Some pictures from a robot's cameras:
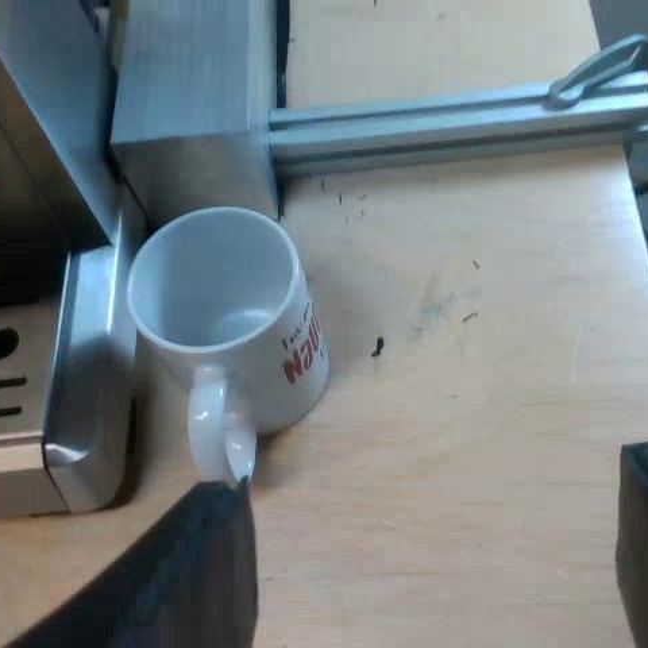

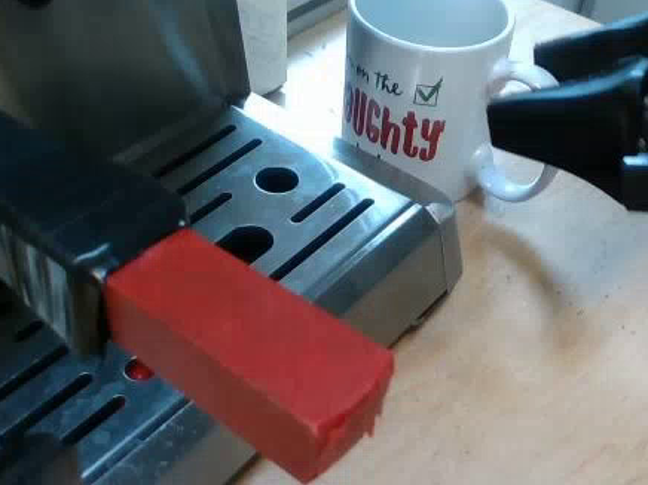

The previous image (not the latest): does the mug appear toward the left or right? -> left
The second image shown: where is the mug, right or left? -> right
